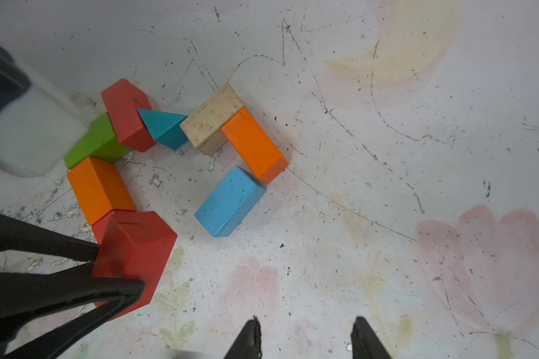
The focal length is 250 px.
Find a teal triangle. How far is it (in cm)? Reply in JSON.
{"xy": [162, 124], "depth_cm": 23.5}
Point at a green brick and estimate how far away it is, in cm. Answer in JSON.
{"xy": [99, 145], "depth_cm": 24.3}
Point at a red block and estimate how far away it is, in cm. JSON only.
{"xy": [123, 98], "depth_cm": 24.5}
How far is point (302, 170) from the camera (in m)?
0.24
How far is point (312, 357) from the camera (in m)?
0.22
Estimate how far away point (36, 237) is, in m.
0.13
